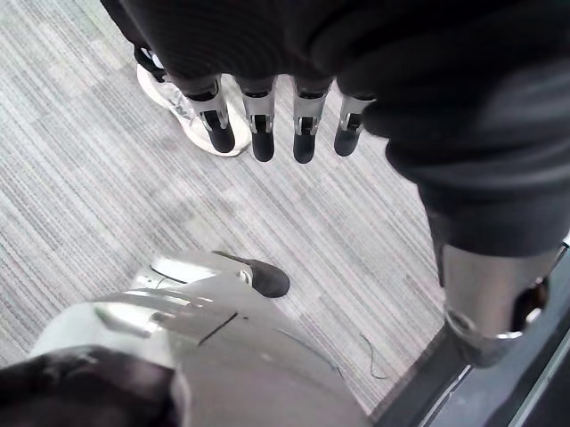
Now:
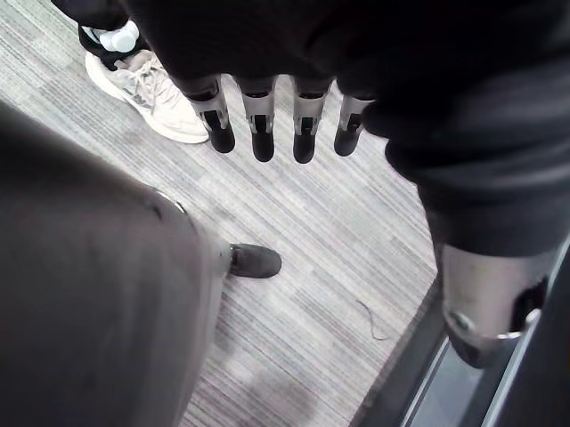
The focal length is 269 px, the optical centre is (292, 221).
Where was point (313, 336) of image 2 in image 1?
hidden
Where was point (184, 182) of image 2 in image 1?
[210, 192]
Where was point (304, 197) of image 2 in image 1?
[322, 222]
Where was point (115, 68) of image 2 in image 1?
[162, 80]
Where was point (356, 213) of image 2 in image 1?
[372, 245]
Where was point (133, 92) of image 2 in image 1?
[176, 103]
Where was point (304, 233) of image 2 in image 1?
[317, 258]
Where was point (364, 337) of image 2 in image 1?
[362, 373]
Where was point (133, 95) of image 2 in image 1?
[175, 106]
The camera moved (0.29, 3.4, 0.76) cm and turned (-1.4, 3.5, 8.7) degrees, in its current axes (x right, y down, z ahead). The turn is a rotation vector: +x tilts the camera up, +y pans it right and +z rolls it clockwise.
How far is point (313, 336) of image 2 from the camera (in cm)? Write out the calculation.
Match in image 1: hidden, so can't triangulate
Depth ≈ 56.7 cm
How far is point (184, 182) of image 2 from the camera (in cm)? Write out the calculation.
Match in image 1: (210, 192)
Lens distortion: small
With the camera's turn undone = (210, 192) rotated by (1.4, -3.5, -8.7) degrees = (187, 199)
Disparity in y = 199 − 182 = 17 px
Pixels from centre = 199 − 221 = -22 px
Depth = (focal length × move down − pixels from centre × move ahead) ÷ disparity = (269 × 3.4 − (-22) × 0.76) ÷ 17 = (914.6 − (-16.72)) ÷ 17 = 931.32 ÷ 17 = 54.8 cm
